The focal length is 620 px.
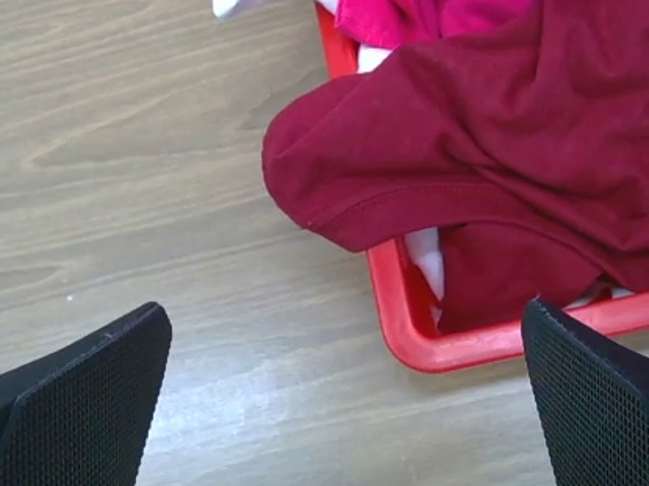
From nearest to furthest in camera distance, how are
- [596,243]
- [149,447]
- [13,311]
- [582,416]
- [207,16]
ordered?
[582,416], [596,243], [149,447], [13,311], [207,16]

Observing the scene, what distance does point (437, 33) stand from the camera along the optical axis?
26.4 centimetres

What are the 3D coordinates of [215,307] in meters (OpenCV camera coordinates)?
(-0.060, 0.035, 0.343)

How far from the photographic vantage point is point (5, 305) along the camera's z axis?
1.208ft

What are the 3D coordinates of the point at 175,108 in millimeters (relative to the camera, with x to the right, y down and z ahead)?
(-90, -82, 381)

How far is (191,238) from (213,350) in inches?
2.59

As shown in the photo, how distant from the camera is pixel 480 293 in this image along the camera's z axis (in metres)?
0.27

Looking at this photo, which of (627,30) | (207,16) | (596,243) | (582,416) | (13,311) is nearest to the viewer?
(582,416)

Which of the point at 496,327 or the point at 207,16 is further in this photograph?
the point at 207,16

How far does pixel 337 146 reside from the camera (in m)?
0.24

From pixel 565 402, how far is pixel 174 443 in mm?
256

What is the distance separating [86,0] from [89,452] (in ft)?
1.26

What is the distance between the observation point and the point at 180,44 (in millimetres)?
393

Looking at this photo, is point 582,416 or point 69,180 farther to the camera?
point 69,180

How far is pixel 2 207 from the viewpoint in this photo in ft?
1.27

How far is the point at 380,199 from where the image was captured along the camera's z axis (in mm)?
250

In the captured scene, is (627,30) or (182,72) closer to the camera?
(627,30)

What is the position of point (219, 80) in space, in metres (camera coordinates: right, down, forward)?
(-0.064, -0.100, 0.381)

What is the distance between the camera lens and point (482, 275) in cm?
26.6

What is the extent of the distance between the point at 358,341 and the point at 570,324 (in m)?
0.21

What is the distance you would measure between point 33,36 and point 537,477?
40.8 centimetres

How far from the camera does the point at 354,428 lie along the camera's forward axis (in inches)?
12.26

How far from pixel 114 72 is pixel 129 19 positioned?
3.9 cm
